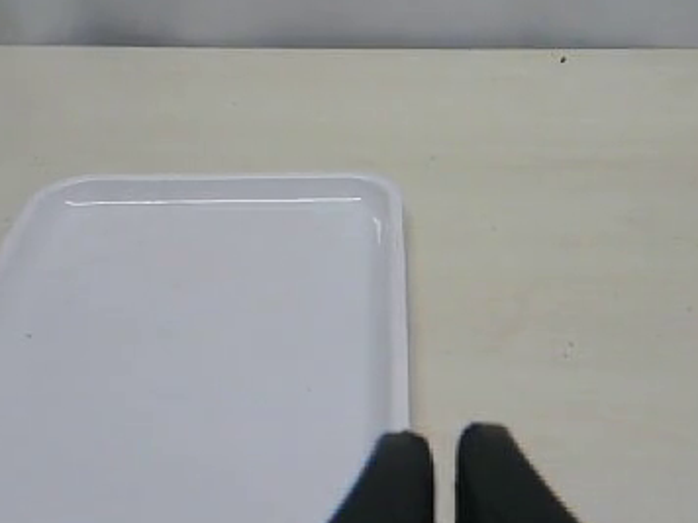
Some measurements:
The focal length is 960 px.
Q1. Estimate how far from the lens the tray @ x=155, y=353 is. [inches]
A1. roughly 17.3 inches

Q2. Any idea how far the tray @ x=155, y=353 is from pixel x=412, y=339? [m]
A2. roughly 0.116 metres

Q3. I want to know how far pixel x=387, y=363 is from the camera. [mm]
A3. roughly 424 millimetres

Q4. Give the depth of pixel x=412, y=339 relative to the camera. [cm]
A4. roughly 44.3 centimetres

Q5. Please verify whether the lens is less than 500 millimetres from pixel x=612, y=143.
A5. nope

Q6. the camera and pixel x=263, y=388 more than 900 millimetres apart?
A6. nope

